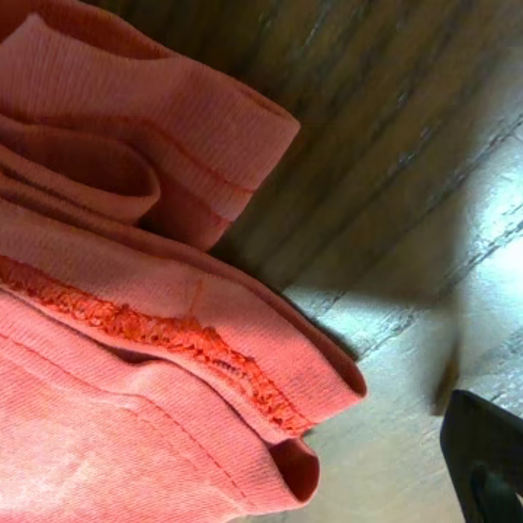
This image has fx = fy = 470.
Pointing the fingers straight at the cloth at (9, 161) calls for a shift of 0.024 m left and 0.058 m up.
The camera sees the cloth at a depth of 0.057 m.
